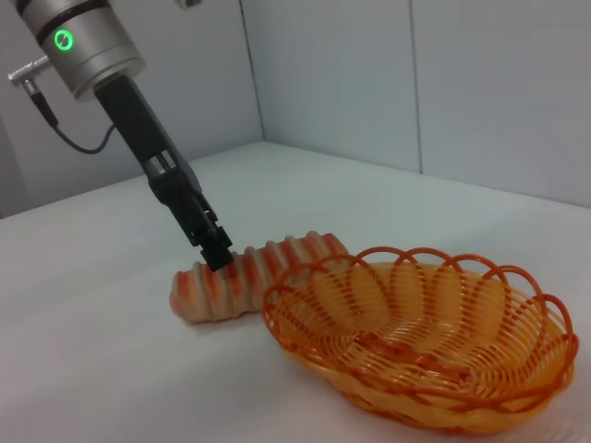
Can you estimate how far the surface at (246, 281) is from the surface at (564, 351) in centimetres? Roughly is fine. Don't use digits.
Twenty-three centimetres
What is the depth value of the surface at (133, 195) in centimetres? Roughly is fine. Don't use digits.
Eighty-three centimetres
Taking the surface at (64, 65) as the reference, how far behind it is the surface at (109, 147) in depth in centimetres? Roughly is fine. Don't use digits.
Fifty-six centimetres
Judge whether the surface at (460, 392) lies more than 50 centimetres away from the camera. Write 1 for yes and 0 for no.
0
